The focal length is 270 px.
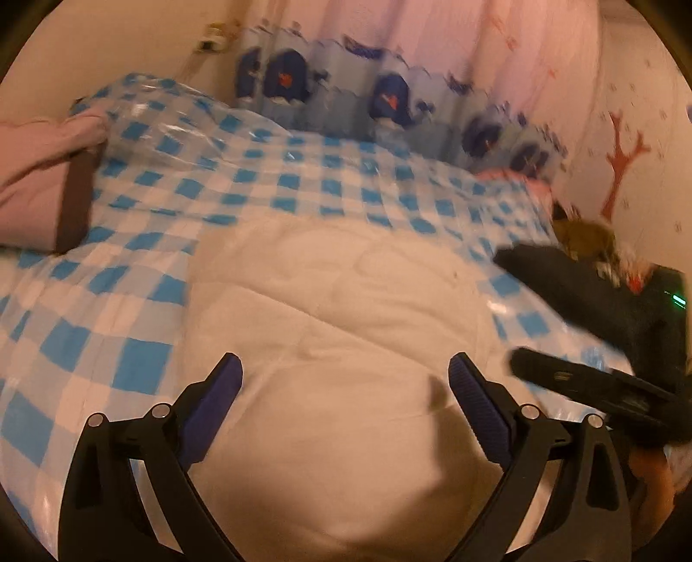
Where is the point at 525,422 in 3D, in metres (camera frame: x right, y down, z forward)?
(0.055, 0.042, 0.060)

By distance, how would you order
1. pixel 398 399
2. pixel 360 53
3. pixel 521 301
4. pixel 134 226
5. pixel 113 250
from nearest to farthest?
pixel 398 399, pixel 113 250, pixel 134 226, pixel 521 301, pixel 360 53

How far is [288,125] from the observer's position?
2.966ft

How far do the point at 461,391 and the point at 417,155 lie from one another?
3.124 feet

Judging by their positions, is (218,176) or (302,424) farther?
(218,176)

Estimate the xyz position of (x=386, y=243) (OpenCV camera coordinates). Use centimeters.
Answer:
(3.4, -3.3, 21.6)

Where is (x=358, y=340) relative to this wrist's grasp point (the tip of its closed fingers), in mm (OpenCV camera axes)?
(8, -5, 8)

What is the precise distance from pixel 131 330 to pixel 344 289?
24.1 cm

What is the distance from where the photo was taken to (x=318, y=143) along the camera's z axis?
2.458 feet

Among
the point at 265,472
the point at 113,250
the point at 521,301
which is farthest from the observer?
the point at 521,301

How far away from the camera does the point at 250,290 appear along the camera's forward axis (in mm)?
160

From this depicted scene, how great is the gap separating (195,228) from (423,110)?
36.36 inches

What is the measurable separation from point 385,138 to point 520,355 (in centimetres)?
94.8

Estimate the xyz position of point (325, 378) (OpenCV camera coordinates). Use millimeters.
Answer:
(-8, 44, 120)

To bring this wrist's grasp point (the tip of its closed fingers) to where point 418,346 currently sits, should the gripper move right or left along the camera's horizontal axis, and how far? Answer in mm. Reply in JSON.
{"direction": "right", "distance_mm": 42}

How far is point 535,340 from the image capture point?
35.9cm

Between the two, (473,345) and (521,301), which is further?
(521,301)

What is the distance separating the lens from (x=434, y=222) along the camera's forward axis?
66.1cm

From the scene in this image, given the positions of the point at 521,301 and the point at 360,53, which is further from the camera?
the point at 360,53

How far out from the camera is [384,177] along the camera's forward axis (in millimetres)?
741

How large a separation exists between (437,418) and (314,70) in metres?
1.096

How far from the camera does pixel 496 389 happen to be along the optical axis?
8.2cm

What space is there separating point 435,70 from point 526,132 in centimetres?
57.6

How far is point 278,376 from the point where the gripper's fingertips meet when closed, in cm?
3.4

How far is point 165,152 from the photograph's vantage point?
0.490 meters

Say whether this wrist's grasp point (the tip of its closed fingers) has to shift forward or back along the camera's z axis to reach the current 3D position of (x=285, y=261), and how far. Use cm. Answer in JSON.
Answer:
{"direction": "forward", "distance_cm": 4.6}

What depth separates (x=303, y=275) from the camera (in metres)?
0.168
